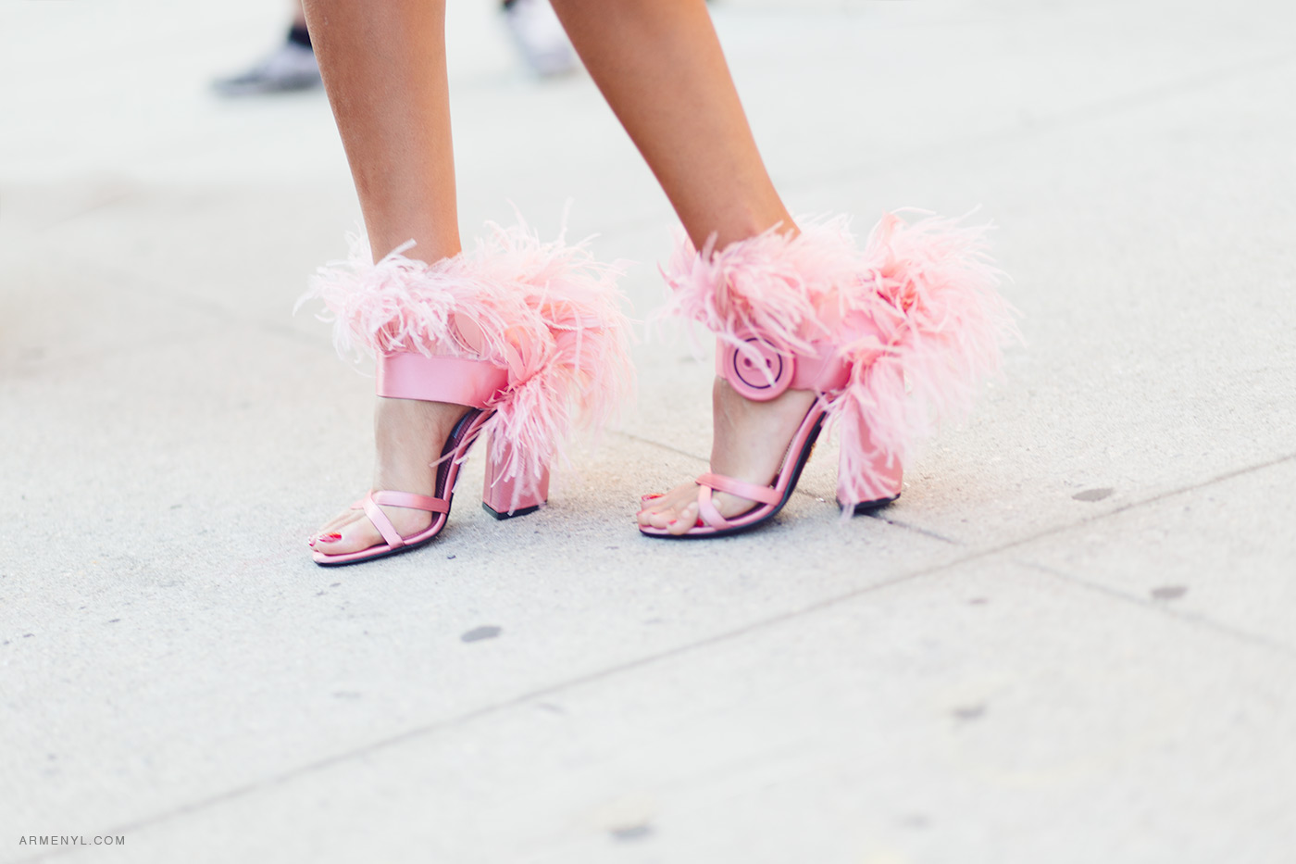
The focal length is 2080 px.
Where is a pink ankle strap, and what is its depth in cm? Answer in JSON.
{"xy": [440, 379], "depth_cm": 146.4}
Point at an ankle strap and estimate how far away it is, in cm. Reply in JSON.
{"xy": [778, 368], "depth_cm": 137.9}
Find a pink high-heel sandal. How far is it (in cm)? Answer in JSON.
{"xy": [844, 346], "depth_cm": 136.8}
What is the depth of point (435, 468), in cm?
147.8
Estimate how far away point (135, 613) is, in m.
1.424
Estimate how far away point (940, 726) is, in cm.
114.7
